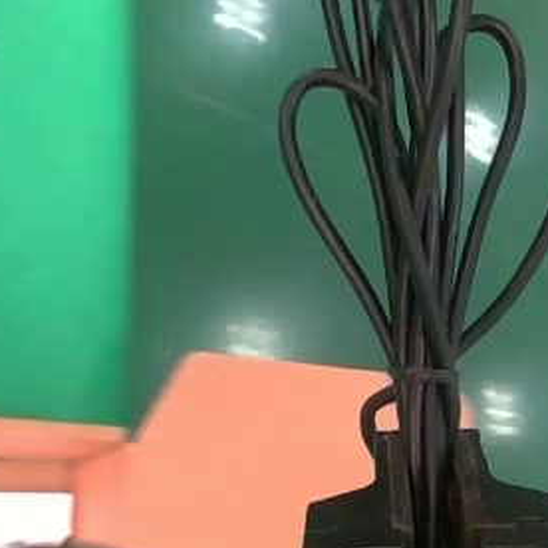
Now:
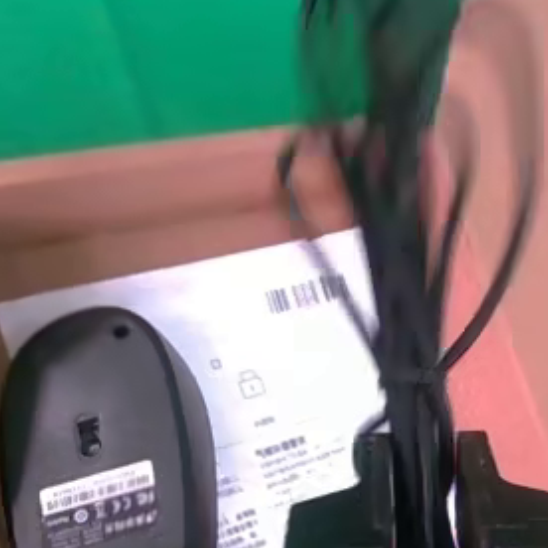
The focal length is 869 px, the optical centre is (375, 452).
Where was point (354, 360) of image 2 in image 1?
out of view
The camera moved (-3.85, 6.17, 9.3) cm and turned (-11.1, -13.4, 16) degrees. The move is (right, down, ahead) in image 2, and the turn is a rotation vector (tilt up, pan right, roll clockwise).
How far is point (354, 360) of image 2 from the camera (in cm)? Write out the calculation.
Same point in image 1: out of view, so can't triangulate
Depth ≈ 33.7 cm
